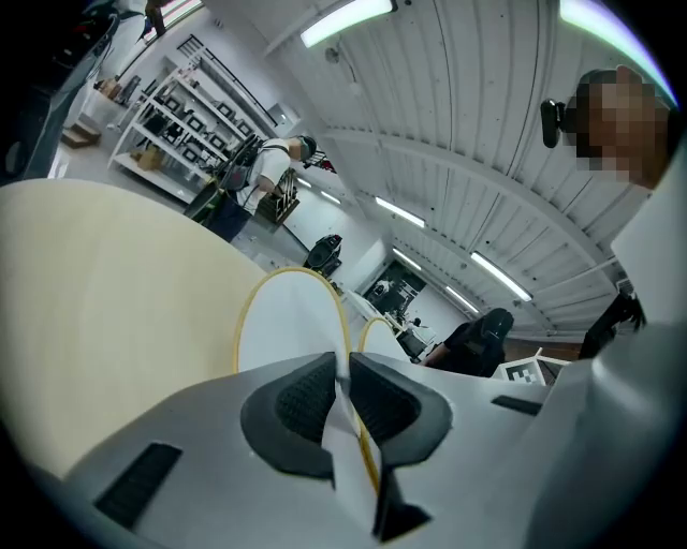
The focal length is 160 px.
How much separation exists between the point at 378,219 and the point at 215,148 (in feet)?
14.393

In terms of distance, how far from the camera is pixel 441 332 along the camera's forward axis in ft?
15.898

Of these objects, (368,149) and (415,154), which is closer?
(415,154)

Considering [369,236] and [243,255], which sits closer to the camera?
[243,255]

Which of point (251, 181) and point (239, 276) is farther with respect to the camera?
point (251, 181)

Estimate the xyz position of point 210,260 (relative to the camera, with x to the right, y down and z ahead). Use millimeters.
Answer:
(-447, -46, 452)

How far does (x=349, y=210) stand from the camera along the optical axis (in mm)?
5321

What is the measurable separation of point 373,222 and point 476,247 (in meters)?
3.059

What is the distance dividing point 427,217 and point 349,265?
2651 millimetres

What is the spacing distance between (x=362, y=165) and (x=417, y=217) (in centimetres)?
181.5

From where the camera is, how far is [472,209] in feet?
6.708

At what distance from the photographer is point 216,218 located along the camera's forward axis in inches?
40.99

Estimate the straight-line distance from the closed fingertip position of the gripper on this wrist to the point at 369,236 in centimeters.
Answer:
503.4

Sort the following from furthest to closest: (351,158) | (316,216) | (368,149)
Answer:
(316,216) > (351,158) > (368,149)

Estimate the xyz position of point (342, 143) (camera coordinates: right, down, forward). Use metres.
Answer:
(-0.045, -2.856, 2.983)

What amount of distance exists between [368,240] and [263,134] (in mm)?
3792

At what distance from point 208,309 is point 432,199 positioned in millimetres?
3382

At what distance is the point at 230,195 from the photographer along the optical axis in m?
1.004

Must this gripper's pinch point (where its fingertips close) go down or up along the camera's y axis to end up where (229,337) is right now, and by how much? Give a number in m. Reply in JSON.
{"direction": "down", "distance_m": 0.092}

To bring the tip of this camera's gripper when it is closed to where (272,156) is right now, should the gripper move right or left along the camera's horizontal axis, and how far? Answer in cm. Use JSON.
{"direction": "left", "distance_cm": 52.6}

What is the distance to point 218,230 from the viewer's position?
1066 millimetres

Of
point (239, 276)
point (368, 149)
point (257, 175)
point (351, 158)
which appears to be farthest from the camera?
point (351, 158)

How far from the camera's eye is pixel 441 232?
128.25 inches

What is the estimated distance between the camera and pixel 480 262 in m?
2.252

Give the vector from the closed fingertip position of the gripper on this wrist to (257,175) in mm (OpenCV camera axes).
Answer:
(-640, -764, 872)

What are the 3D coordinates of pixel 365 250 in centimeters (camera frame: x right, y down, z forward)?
(62.6, -72.0, 491.2)

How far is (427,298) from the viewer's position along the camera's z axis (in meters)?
5.173
